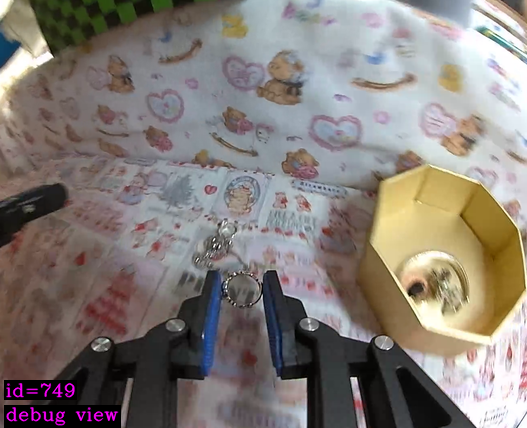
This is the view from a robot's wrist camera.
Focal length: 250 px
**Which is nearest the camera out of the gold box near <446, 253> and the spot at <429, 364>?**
spot at <429, 364>

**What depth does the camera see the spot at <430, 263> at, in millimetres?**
141

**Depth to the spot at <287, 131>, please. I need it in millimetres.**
169

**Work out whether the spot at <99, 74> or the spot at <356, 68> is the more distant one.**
spot at <99, 74>

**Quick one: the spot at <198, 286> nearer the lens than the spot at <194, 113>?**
yes

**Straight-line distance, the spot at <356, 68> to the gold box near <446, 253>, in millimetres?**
142

